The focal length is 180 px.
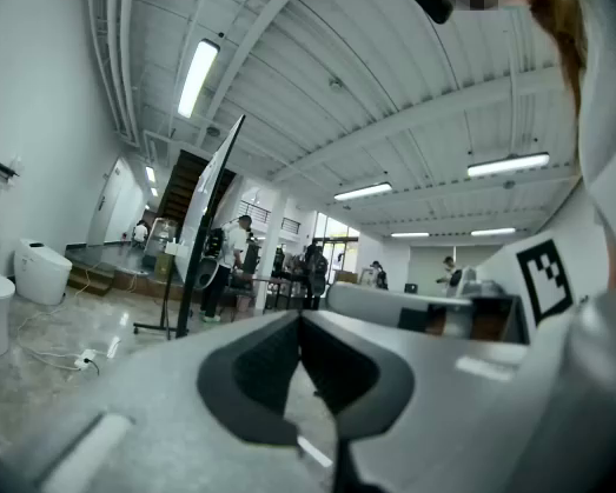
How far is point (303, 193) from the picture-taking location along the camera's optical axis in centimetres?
406.7

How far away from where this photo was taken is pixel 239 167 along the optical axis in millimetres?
3024

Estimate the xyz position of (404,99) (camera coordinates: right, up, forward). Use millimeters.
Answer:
(1053, 1498, 1366)

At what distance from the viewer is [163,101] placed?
1552 millimetres

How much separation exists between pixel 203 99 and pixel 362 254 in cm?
489.3

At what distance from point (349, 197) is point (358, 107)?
1.75m

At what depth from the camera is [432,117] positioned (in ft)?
4.38

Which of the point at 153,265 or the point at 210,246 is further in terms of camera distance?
the point at 153,265

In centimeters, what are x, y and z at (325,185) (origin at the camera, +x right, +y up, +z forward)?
(39.2, 130.7, 364.5)

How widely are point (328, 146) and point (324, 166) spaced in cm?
59.8

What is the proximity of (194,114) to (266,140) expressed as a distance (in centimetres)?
115.6

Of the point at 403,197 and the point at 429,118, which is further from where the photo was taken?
the point at 403,197

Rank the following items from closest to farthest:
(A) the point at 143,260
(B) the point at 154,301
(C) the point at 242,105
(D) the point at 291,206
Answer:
(C) the point at 242,105
(B) the point at 154,301
(A) the point at 143,260
(D) the point at 291,206

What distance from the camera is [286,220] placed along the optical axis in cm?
410.5

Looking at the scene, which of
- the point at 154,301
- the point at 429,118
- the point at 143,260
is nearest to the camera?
the point at 429,118

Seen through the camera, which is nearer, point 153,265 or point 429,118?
point 429,118

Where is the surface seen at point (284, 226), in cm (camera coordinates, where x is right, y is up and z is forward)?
(-54.5, 46.4, 407.7)

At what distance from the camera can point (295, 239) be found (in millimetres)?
4132

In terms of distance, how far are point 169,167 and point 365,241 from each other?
5.54 metres

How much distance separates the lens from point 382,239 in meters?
5.11

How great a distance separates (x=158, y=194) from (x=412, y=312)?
17.471 feet

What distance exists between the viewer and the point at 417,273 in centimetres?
477.6

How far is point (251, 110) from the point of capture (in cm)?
183.1
